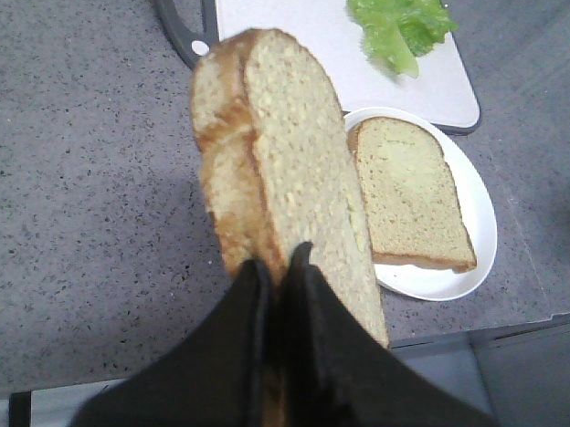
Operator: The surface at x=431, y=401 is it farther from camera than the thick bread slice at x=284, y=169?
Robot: no
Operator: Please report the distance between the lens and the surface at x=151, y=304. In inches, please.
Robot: 11.2 in
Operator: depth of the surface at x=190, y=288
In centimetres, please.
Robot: 29.9 cm
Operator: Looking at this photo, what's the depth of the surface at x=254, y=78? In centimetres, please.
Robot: 12.0 cm
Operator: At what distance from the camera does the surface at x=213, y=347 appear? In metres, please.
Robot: 0.078 m
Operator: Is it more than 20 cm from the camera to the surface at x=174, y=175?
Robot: yes
